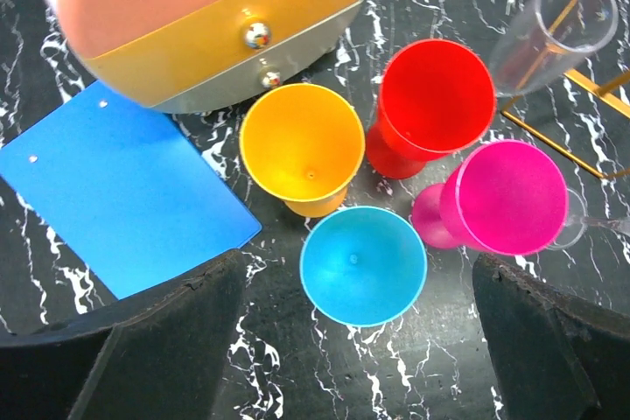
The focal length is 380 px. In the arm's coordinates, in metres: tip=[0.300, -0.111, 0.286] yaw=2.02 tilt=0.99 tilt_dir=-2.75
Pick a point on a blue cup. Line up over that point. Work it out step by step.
Blue cup: at (364, 258)
Where the gripper would land: (340, 256)
Gap right in the picture ~ 0.022 m
Gap up in the picture ~ -0.003 m
Picture right, in the arm's axes = (cos(yaw), sin(yaw)) = (cos(2.02), sin(2.02)) = (-0.434, 0.901)
Picture up, in the arm's axes = (-sin(yaw), cos(yaw)) = (-0.901, -0.434)
Move = gap right * picture right + gap up * picture up = 0.022 * (-0.434, 0.901) + (-0.003) * (-0.901, -0.434) = (-0.007, 0.021) m
Target = tip + move = (0.300, -0.111) + (-0.007, 0.021) = (0.293, -0.090) m
Length of the move = sqrt((-0.007)**2 + 0.021**2) = 0.022 m
Lined up before the move (within 0.02 m)? 0.022 >= 0.02, so no
